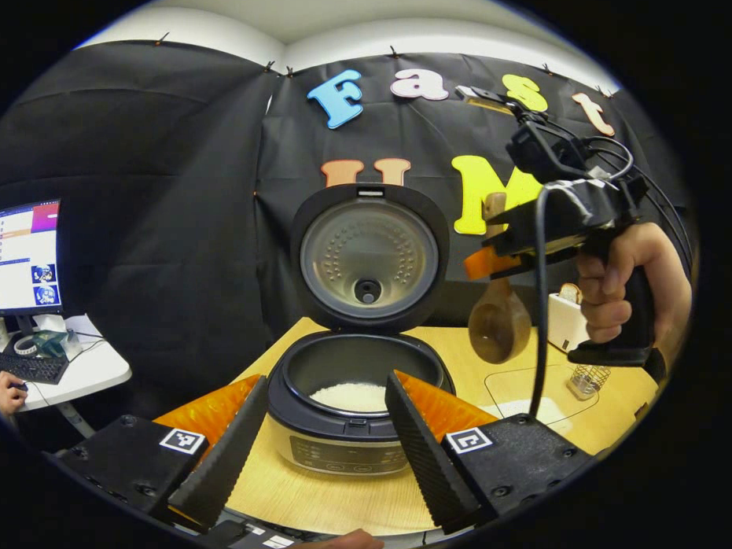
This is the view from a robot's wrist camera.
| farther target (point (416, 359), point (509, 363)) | Point (509, 363) |
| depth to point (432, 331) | 0.77 m |
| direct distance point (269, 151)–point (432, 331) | 0.98 m |
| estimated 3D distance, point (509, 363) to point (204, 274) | 0.99 m |
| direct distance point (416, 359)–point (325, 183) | 0.76 m |
